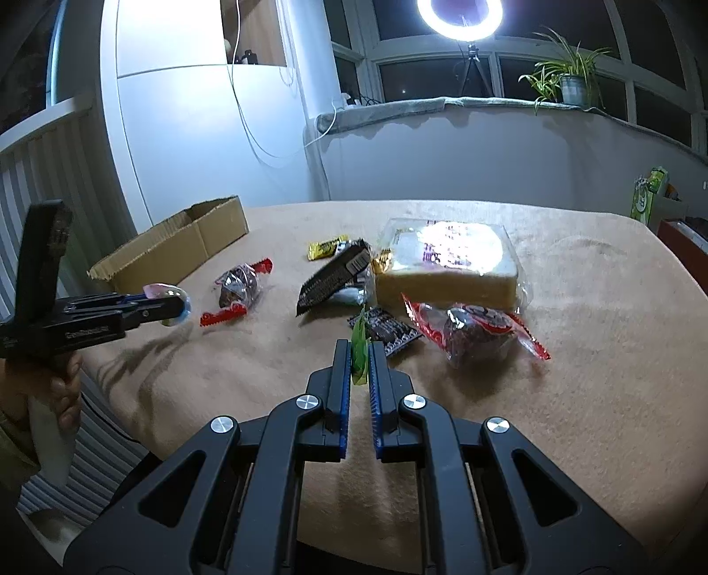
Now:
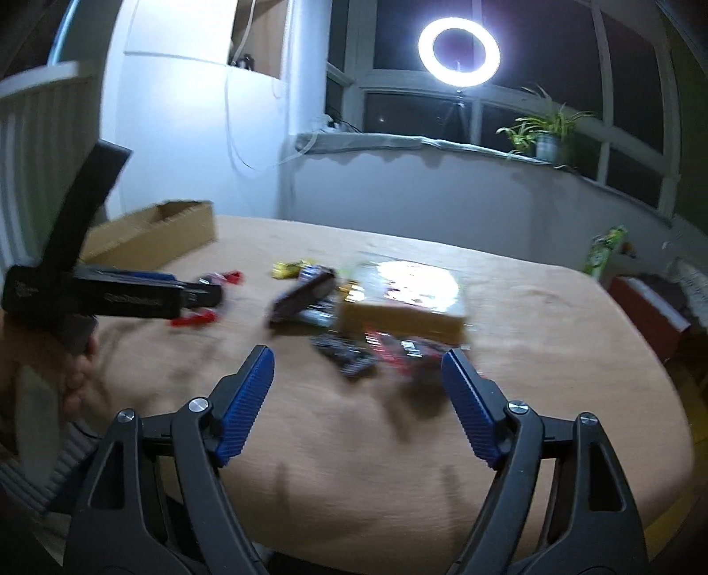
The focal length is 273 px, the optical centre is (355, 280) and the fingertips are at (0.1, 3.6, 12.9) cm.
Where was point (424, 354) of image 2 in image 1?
[470, 322]
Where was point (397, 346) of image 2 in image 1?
[440, 317]
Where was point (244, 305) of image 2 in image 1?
[276, 293]
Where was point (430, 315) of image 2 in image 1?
[475, 277]
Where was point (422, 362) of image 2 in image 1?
[467, 334]
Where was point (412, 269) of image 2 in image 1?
[452, 230]
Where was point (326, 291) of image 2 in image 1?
[362, 265]
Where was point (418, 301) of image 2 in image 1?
[460, 264]
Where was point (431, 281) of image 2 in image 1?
[473, 240]
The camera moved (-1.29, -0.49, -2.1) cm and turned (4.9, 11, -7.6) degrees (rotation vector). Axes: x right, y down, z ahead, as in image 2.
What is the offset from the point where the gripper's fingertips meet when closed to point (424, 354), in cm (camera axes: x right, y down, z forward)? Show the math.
Same point in image 1: (470, 322)
Lens distortion: too large to triangulate
Estimated depth: about 16.6 cm
Right of the camera: about 4.4 cm
Down from the camera: about 4.7 cm
From the fingertips = (right, down, depth) - fingertips = (4.4, 4.7, 16.6) - (0.1, 3.6, 12.9) = (4.3, 1.1, 3.7) cm
Would the fingertips close on that exact spot? no
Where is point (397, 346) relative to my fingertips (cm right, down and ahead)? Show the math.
Same point in image 1: (440, 317)
Lens distortion: too large to triangulate
Estimated depth: about 17.0 cm
Right of the camera: about 2.7 cm
Down from the camera: about 4.3 cm
From the fingertips = (right, down, depth) - fingertips = (2.7, 4.3, 17.0) - (0.1, 3.6, 12.9) = (2.6, 0.7, 4.1) cm
Would the fingertips close on that exact spot? no
